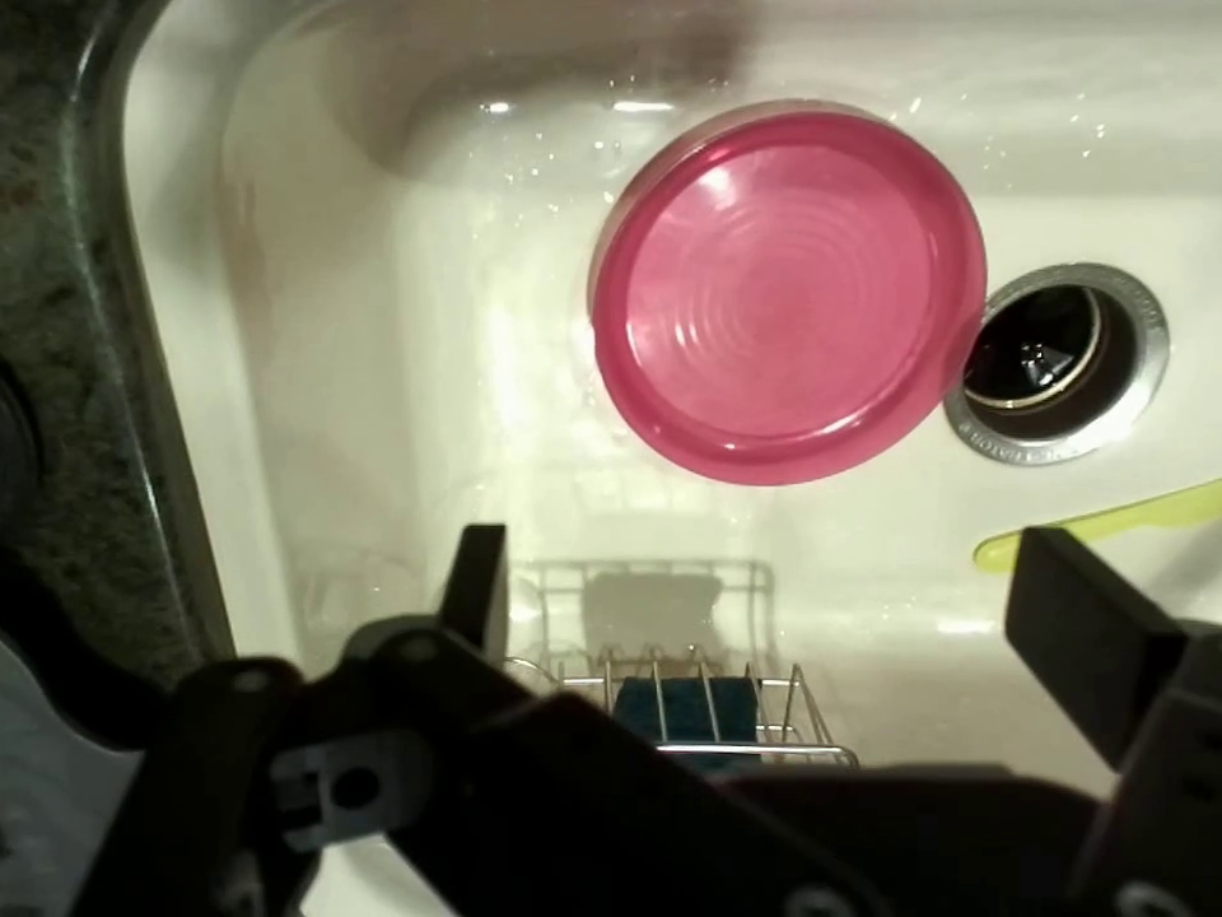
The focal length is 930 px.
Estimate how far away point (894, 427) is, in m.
0.480
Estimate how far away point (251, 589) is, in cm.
30.8
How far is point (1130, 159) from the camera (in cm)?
42.5
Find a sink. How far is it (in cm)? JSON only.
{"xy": [317, 381], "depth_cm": 34.8}
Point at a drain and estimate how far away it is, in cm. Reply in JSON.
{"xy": [1142, 394], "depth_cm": 48.6}
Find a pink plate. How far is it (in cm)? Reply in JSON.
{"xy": [788, 293], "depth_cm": 45.5}
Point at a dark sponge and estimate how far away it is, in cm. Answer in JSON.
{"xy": [717, 725], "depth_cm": 42.7}
